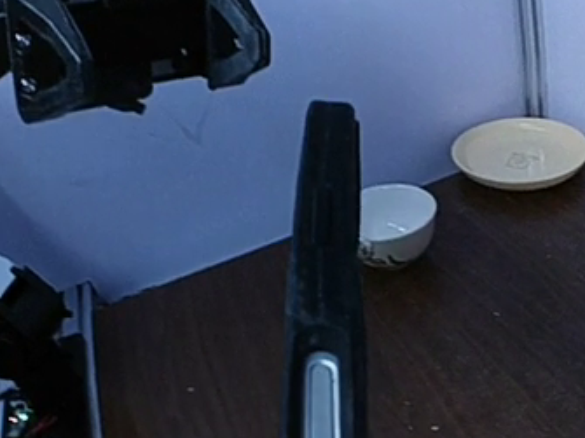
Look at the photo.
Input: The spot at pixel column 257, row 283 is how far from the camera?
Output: 0.707m.
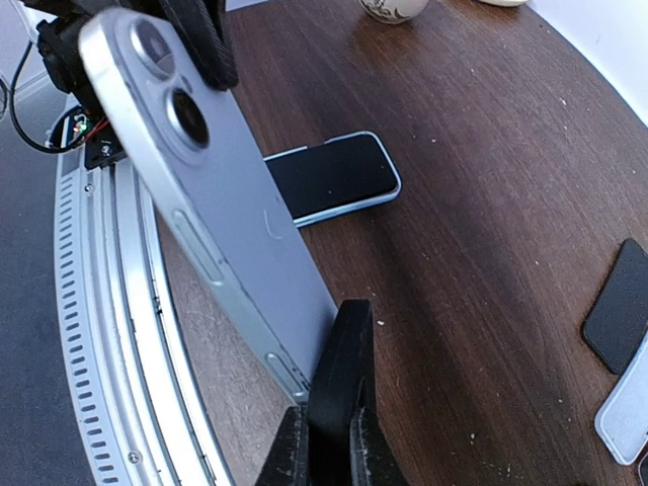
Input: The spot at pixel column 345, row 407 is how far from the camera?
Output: 0.080m.
